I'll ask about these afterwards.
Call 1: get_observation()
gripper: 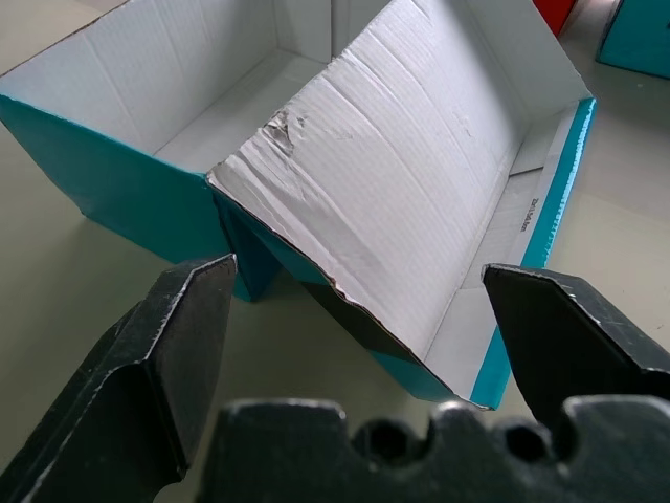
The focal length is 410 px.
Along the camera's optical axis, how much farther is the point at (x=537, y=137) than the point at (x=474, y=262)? Approximately 2.0 in
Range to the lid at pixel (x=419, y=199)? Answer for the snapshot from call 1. Approximately 8.2 in
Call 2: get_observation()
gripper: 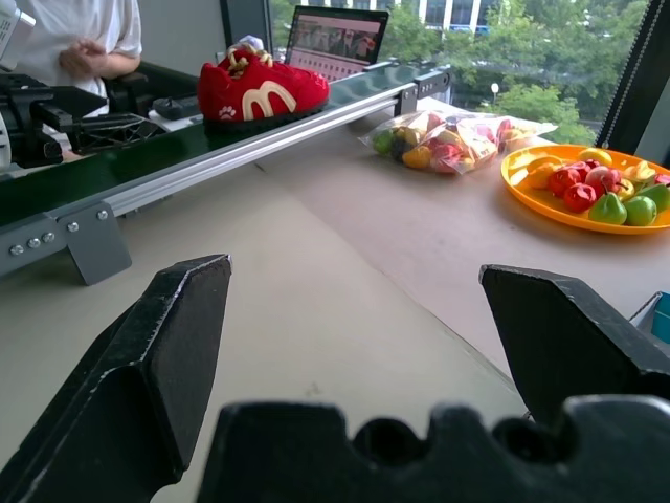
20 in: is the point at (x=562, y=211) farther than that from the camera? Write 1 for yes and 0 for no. 0
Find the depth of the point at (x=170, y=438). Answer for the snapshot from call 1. Approximately 2.5 in
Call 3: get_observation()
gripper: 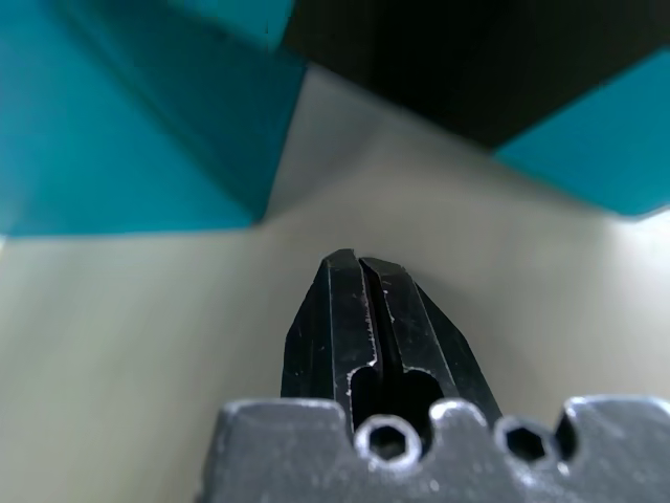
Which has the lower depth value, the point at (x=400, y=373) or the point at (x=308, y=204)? The point at (x=400, y=373)
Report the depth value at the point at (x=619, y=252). Approximately 3.5 in
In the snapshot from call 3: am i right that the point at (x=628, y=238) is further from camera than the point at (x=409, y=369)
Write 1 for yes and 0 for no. 1
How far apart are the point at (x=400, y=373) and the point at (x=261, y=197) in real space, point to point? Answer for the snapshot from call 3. Approximately 2.7 in
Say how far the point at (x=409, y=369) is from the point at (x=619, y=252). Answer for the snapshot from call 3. Approximately 2.4 in
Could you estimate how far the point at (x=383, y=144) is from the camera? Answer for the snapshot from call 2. Approximately 18.4 in
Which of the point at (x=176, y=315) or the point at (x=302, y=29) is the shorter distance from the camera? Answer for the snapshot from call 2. The point at (x=176, y=315)
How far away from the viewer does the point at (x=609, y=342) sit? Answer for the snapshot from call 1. Approximately 2.4 in
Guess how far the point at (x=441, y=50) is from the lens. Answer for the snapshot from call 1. Approximately 9.4 in
